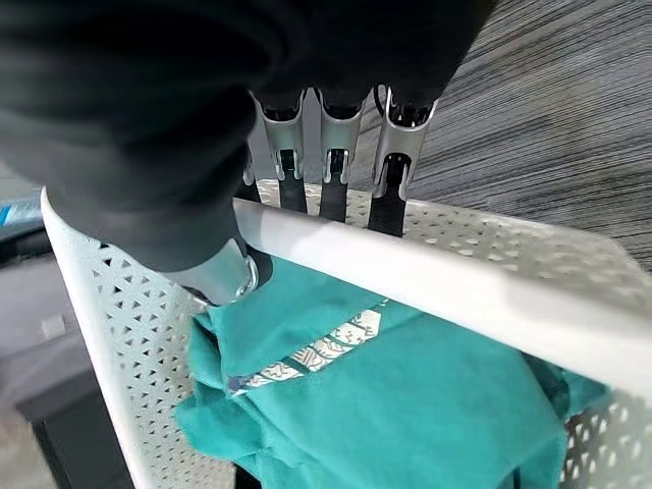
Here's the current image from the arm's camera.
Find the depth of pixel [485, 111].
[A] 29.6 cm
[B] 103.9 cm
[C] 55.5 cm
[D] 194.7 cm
C
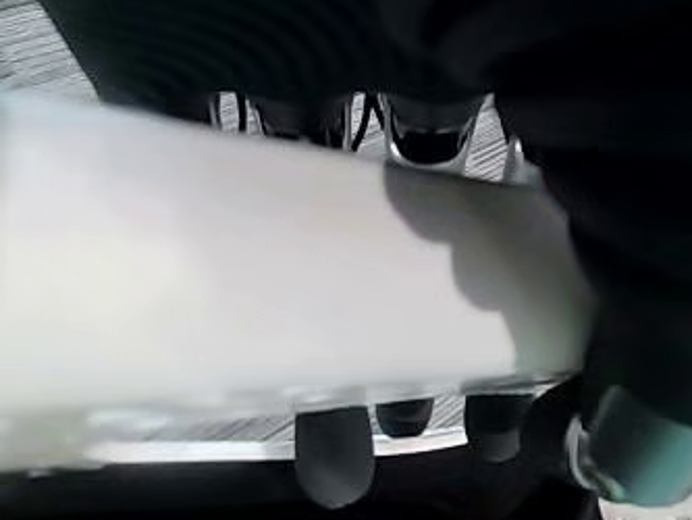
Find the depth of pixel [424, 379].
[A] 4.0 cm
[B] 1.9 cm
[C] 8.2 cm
C
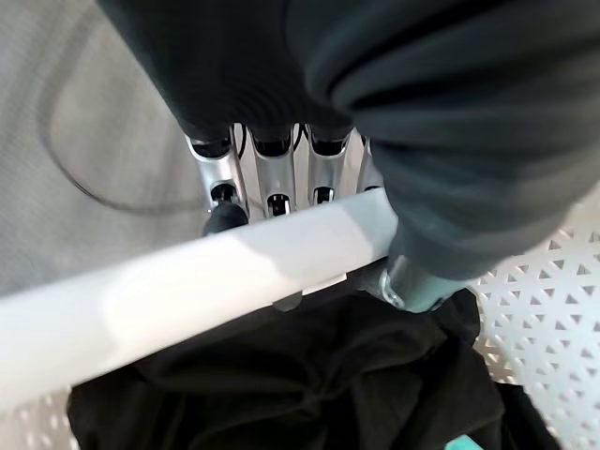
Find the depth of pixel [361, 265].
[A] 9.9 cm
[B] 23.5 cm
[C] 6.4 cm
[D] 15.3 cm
A
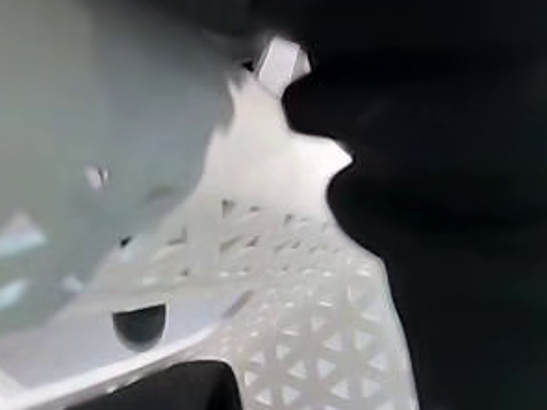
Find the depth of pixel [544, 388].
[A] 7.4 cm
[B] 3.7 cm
A
